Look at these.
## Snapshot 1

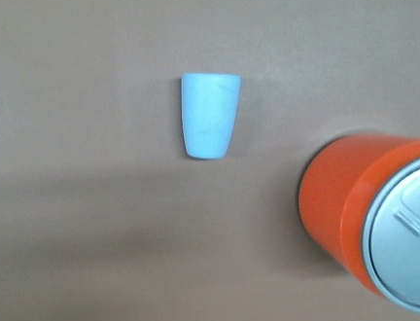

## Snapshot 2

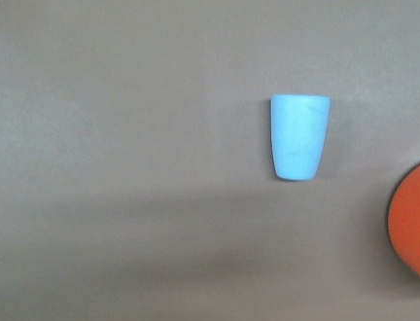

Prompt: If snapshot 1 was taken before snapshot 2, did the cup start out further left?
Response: Yes

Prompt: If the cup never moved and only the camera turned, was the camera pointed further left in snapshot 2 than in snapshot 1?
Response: Yes

